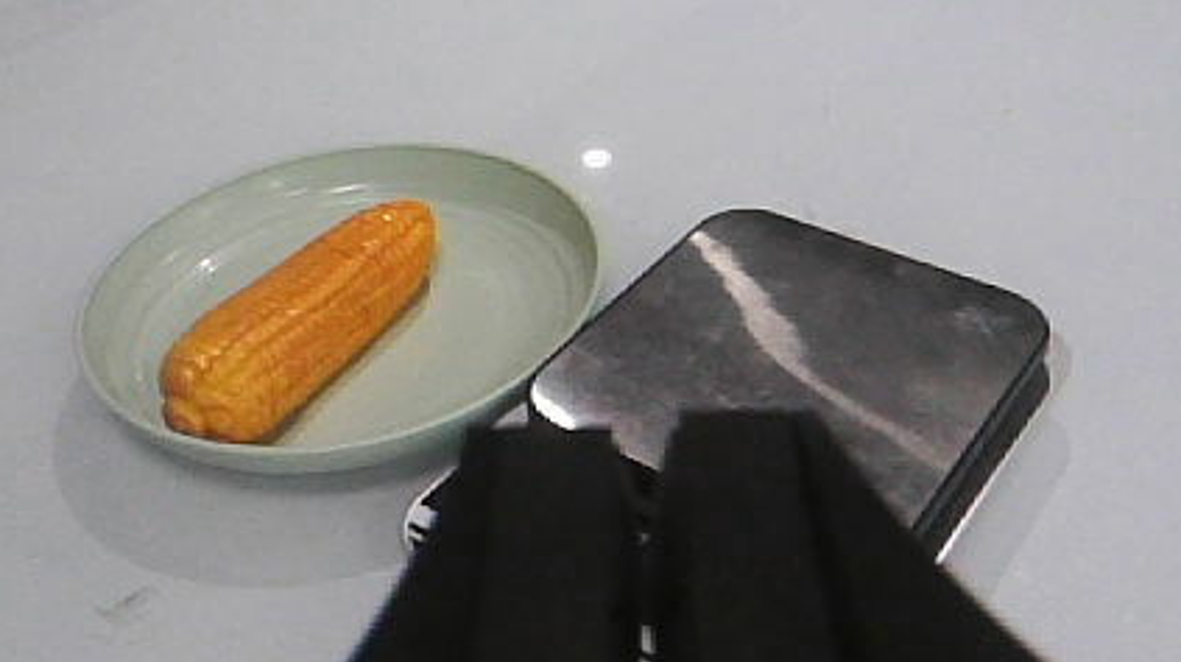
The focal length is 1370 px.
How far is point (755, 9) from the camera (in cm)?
78.9
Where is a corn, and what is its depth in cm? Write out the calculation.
Pixel: (275, 342)
Opposite edges: (261, 276), (345, 367)
Apparent size = sqrt((345 - 261)^2 + (367 - 276)^2) = 124 px
Physical size: about 4.4 cm
Depth = focal length * physical size / apparent size = 1370 * 4.4 / 124 = 48.6 cm
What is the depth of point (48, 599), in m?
0.439
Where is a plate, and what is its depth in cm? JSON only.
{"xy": [517, 258], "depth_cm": 56.7}
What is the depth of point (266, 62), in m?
0.762
